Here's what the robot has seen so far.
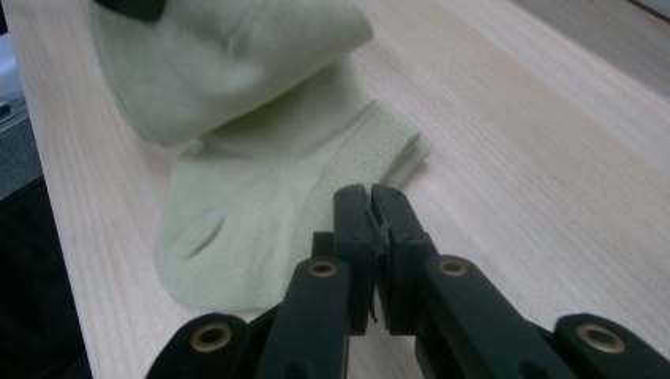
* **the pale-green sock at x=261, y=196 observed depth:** 11.7cm
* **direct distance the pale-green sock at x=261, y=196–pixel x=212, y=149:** 3.2cm
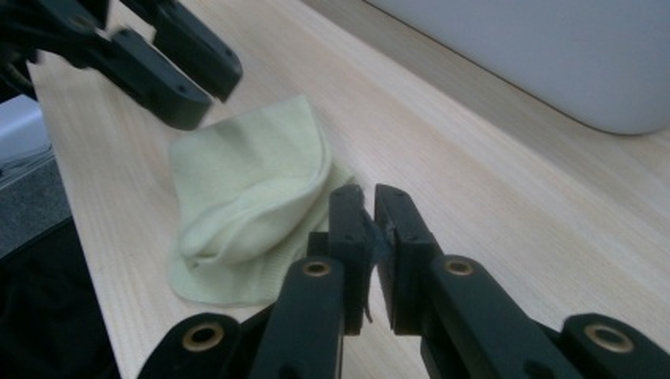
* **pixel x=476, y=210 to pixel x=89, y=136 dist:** 24.6cm
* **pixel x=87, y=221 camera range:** 19.2cm
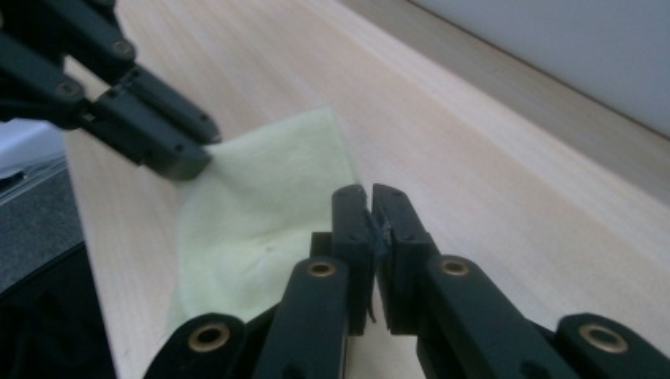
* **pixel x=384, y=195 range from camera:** 9.0cm
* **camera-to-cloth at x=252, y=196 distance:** 13.0cm
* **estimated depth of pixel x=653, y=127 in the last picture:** 15.0cm
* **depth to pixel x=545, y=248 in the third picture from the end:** 10.9cm
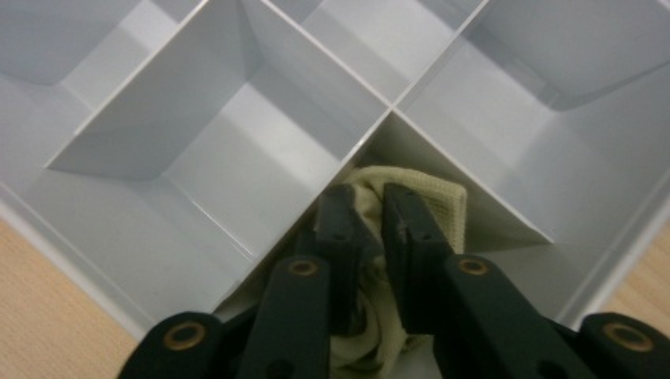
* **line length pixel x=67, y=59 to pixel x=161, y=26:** 4.2cm
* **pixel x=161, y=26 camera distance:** 15.5cm
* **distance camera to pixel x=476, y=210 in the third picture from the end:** 16.3cm
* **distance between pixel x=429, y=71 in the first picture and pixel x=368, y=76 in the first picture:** 2.5cm
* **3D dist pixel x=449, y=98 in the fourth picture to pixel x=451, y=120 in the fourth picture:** 1.0cm
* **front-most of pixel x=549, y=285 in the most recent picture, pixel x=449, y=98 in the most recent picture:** pixel x=549, y=285 in the most recent picture
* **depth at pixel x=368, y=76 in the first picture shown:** 14.7cm
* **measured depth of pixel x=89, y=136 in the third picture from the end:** 22.9cm
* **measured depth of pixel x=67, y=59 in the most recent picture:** 14.6cm
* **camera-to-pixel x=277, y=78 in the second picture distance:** 23.3cm
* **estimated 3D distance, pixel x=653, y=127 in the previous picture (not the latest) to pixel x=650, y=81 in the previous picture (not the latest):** 2.3cm
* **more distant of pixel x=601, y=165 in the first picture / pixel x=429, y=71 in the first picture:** pixel x=429, y=71 in the first picture
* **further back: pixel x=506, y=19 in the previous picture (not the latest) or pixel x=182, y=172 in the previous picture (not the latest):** pixel x=506, y=19 in the previous picture (not the latest)
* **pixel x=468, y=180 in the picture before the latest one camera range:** 15.7cm
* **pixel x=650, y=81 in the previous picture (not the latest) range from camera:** 13.9cm
